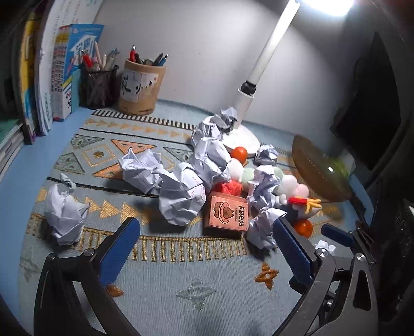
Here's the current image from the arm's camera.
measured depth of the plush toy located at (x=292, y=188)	277 mm.
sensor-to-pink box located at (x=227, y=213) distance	199 mm.
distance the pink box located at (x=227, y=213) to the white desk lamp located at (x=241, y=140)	232 mm.
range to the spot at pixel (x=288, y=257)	80 mm.
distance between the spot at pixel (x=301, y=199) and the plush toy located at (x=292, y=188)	62 mm.
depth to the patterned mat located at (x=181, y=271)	149 mm.
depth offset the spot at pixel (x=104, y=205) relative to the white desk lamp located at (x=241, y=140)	-212 mm.
